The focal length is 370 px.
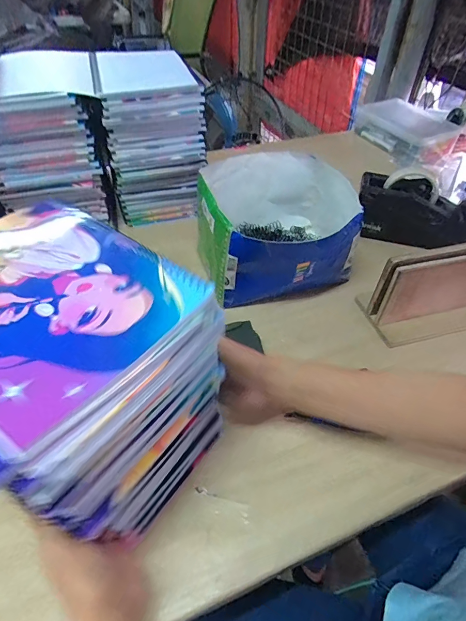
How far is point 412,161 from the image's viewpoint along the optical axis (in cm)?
96.2

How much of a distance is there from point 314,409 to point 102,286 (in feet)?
0.784

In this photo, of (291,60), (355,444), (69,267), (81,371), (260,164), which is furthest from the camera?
(291,60)

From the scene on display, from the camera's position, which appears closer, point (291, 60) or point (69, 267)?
point (69, 267)

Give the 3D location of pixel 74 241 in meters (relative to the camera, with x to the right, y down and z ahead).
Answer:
(-0.122, -0.053, 0.281)

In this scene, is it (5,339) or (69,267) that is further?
(69,267)

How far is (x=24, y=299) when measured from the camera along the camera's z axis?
0.240m

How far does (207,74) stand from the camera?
245.3cm

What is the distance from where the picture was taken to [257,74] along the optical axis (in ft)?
6.378

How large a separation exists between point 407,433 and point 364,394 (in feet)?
0.178

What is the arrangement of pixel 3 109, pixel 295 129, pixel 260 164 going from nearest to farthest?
1. pixel 3 109
2. pixel 260 164
3. pixel 295 129

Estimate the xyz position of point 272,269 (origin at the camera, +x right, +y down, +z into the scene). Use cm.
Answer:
(5.3, -5.6, 50.0)

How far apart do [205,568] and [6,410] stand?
24.7 cm

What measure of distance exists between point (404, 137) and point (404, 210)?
17.46 inches

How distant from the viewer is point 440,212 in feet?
2.160

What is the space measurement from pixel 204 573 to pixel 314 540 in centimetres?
10.8

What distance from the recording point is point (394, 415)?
1.153 ft

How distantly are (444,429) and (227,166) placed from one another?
0.474 m

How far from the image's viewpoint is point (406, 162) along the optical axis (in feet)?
3.196

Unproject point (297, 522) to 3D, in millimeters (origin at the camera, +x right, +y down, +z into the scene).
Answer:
(64, 209, 361)

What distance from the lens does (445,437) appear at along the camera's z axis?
34.4 cm

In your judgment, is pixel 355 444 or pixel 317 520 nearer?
pixel 317 520

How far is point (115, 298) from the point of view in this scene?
0.242 meters
